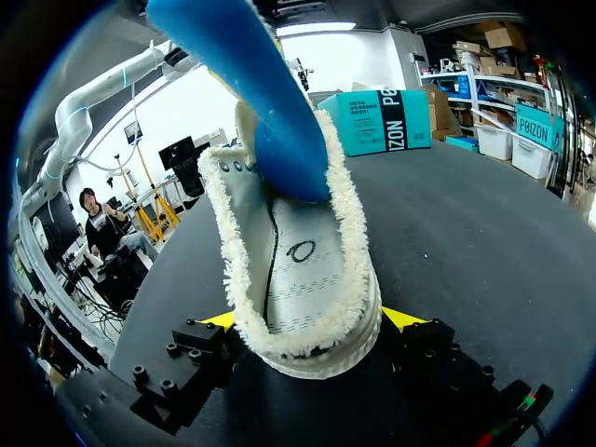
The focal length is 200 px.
At what distance from the camera does the point at <219, 277> appear (millimetres)? A rough figure will do. Answer in JSON.
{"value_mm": 165}

Range to the shoebox seen at <377, 121> (millimetres)? A rough figure will do. Answer in JSON.
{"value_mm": 349}

100 millimeters — is the point at <372, 326> closer than that to the camera? Answer in JSON.
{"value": true}

